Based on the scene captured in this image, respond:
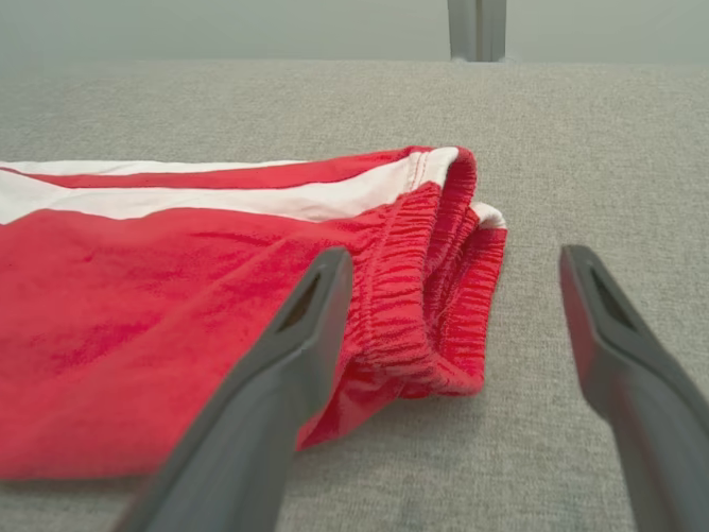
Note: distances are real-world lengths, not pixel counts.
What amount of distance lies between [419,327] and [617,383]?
0.07 metres

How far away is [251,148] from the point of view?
1.051ft

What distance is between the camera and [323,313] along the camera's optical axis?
0.303 feet

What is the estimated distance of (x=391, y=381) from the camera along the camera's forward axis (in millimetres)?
164

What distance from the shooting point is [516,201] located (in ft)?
0.82

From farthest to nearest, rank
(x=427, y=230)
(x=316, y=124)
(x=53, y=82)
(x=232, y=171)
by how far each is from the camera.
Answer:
(x=53, y=82)
(x=316, y=124)
(x=232, y=171)
(x=427, y=230)

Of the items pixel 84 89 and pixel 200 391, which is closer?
pixel 200 391

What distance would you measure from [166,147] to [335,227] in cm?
18.3

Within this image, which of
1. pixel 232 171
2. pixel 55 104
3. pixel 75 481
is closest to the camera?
pixel 75 481

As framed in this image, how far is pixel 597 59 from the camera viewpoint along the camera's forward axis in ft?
2.02

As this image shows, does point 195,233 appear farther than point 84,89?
No

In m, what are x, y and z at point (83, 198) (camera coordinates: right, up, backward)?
(-0.125, 0.032, -0.262)

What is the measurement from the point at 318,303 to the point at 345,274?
1.3cm

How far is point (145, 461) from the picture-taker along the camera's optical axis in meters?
0.17

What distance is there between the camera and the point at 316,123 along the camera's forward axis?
33.1cm

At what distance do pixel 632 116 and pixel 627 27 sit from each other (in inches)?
15.20

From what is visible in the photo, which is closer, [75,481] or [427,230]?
[427,230]

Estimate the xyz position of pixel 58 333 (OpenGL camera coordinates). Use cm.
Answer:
(-10.5, -2.4, -20.7)

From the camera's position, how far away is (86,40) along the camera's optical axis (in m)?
0.82

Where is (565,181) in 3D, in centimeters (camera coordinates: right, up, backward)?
(10.9, 4.4, -25.6)

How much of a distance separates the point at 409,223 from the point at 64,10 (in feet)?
2.76

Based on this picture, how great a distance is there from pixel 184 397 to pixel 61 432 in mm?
39

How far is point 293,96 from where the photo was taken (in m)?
0.37
